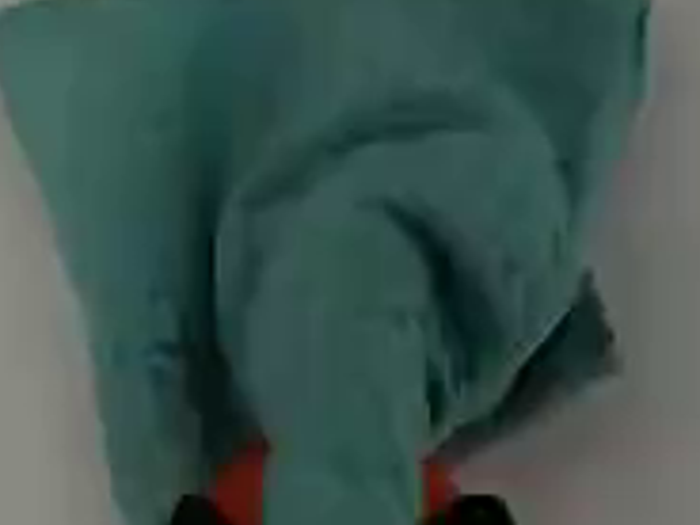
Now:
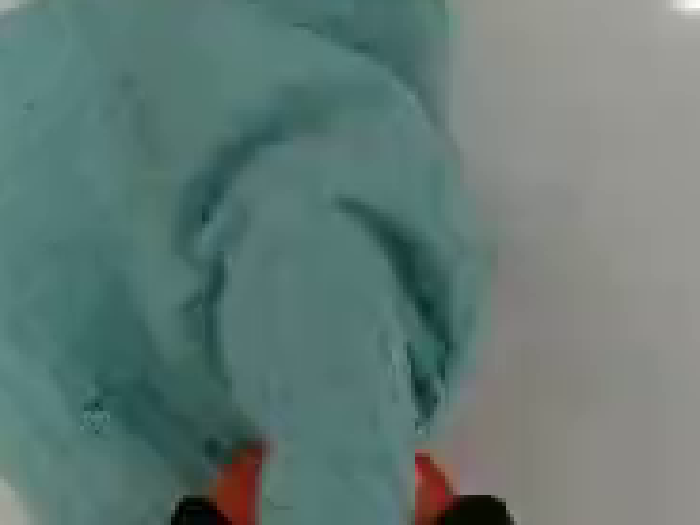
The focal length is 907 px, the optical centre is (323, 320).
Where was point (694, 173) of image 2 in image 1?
out of view
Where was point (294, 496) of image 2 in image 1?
moved
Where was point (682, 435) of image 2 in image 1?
out of view
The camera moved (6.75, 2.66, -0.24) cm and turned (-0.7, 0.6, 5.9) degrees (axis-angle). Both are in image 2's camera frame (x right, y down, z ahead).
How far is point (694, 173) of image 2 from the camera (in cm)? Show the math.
Match in image 1: out of view, so can't triangulate
Depth ≈ 21.0 cm
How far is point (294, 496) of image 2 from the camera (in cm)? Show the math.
Match in image 1: it moved, so can't triangulate
Depth ≈ 12.0 cm
